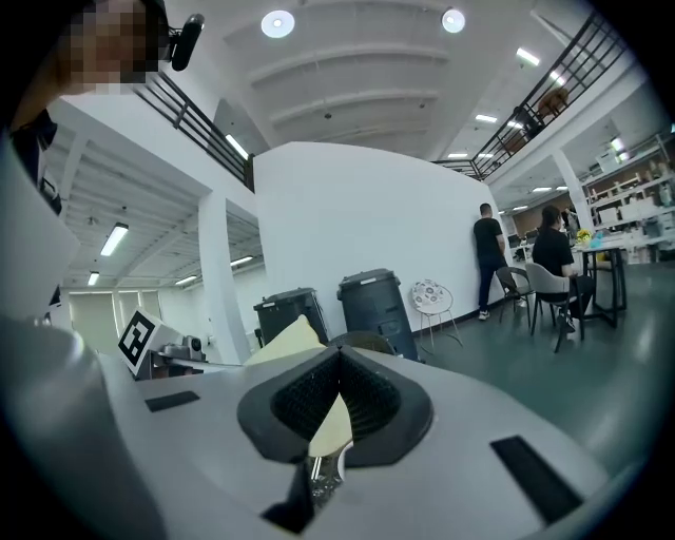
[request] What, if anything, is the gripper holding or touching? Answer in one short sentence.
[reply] It seems to be touching a pale yellow, pointed object seen between its black jaws, though I can't tell what it is.
[request] Would the spot at 286,283 be farther from the viewpoint than the point near 284,341? Write 1 for yes and 0 for no.
[reply] 1
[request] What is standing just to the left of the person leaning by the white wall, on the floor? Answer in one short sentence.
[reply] It is a round-backed chair with a patterned seat and thin metal legs.
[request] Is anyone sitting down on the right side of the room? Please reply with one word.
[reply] Yes
